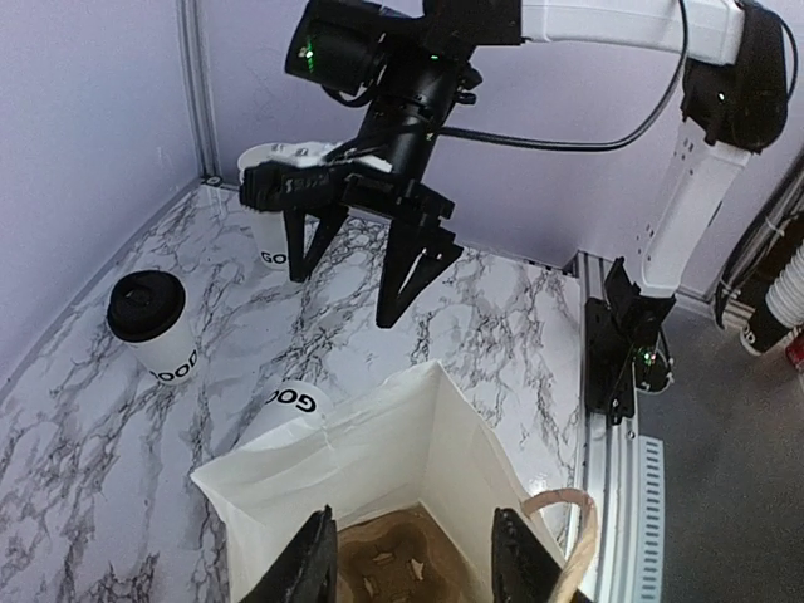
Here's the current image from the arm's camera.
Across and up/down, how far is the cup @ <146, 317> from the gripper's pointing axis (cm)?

left: 25.7 cm, then down: 6.8 cm

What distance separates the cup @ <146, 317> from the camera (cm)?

35.7 cm

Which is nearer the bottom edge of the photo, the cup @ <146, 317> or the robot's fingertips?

the robot's fingertips

